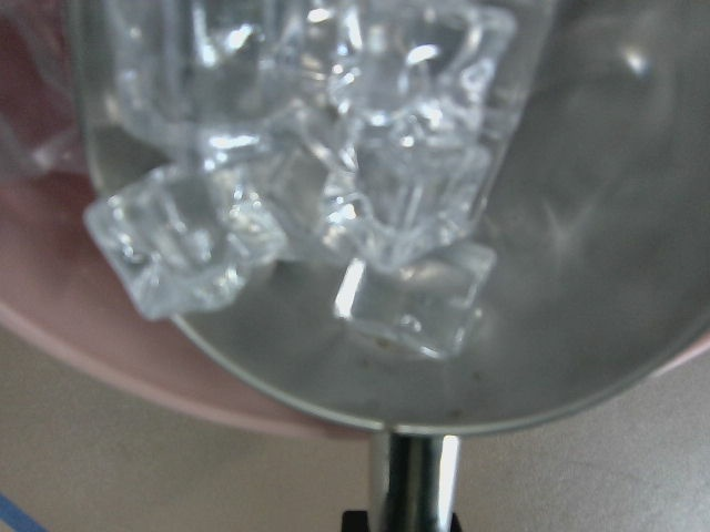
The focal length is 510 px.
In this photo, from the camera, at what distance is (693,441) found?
240 millimetres

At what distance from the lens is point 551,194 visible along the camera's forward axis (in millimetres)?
105

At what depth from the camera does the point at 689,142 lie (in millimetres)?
94

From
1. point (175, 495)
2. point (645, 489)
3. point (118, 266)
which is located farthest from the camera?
point (645, 489)

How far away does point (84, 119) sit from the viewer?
0.288 ft

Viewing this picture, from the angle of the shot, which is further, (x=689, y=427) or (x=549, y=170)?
(x=689, y=427)

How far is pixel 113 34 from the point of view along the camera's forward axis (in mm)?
87

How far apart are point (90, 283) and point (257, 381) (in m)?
0.039

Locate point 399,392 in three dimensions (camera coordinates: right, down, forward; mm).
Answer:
(8, 25, 100)

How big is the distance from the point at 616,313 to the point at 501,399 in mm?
27

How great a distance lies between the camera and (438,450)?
105 millimetres

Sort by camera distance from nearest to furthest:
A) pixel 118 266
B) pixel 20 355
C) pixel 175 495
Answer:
1. pixel 118 266
2. pixel 20 355
3. pixel 175 495

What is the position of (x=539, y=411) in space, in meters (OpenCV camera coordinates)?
(0.035, 0.028, 0.099)

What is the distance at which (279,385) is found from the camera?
9.9cm

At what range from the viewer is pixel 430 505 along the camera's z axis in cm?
10.9

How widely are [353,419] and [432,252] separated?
0.037 m

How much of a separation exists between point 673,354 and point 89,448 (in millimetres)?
208

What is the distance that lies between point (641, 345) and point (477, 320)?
3.0cm

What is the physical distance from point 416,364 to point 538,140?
0.174 ft

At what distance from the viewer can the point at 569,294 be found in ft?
0.335

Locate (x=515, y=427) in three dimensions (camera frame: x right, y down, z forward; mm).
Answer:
(31, 32, 99)

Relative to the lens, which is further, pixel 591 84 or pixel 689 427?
pixel 689 427

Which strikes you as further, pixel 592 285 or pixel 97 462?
pixel 97 462
